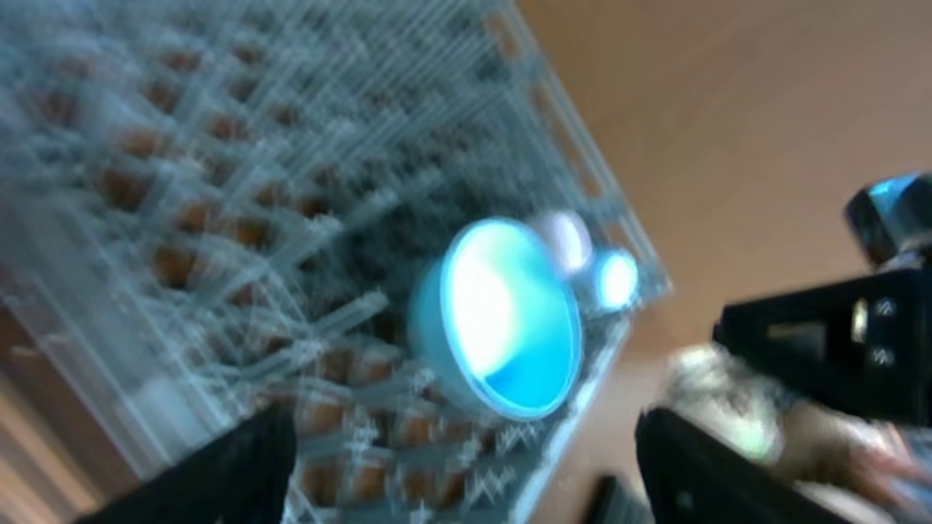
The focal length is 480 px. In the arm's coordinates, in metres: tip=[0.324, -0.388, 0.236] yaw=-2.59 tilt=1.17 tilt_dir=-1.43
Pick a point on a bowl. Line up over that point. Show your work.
Bowl: pixel (495, 320)
Where the gripper would land: (155, 495)
Offset right in the picture ≈ 0.155 m
Offset up in the picture ≈ 0.117 m
Picture right, in the arm's axes = (cos(yaw), sin(yaw)) = (cos(-2.59), sin(-2.59)) = (-0.852, -0.524)
Picture up, in the arm's axes = (-sin(yaw), cos(yaw)) = (0.524, -0.852)
Move = offset right · picture right + offset up · picture up = 0.155 · (-0.852, -0.524) + 0.117 · (0.524, -0.852) = (-0.071, -0.181) m
New position = tip + move = (0.324, -0.388) + (-0.071, -0.181) = (0.253, -0.569) m
Distance to move = √((-0.071)² + (-0.181)²) = 0.194 m
Lined up already (within 0.02 m)? 0.194 ≥ 0.02, so no
